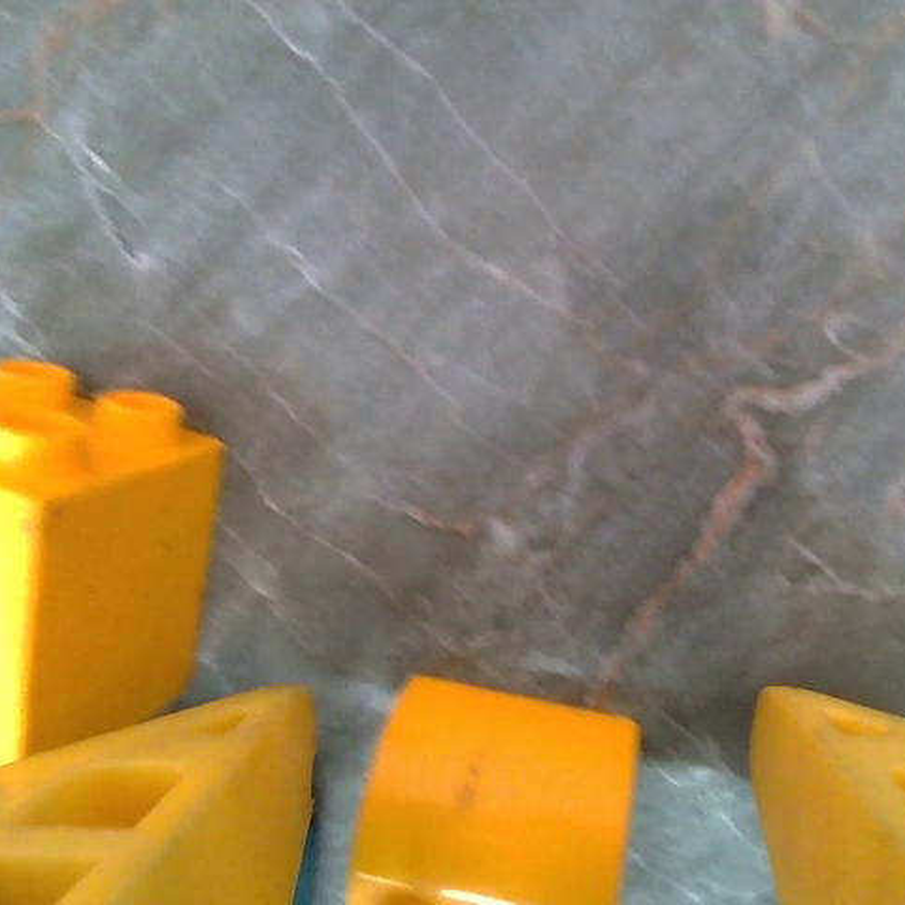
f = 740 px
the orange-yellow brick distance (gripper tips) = 1.1 cm.
